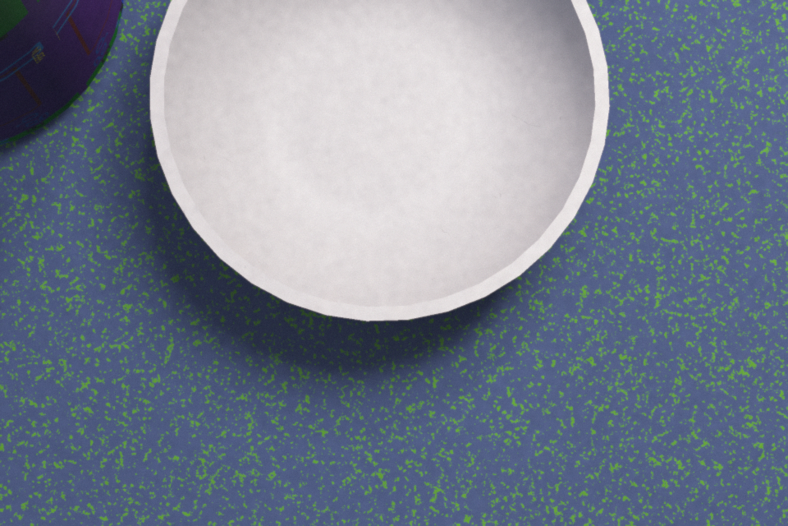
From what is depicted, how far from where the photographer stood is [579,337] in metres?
0.404

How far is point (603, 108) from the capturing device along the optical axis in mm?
383

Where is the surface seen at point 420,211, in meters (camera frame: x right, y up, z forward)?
(0.006, 0.012, 0.404)

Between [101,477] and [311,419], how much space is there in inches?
1.93

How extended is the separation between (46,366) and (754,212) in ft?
0.546

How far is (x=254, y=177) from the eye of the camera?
401 millimetres

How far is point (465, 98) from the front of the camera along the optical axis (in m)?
0.409

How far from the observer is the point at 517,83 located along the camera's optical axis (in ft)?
1.328

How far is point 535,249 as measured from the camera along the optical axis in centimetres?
37.8

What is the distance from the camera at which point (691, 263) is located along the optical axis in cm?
40.8

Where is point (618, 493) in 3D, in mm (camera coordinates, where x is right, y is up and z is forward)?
(51, -52, 399)

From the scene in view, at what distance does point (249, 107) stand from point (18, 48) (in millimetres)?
68

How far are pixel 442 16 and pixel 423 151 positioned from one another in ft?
0.105

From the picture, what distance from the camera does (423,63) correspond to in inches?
16.13
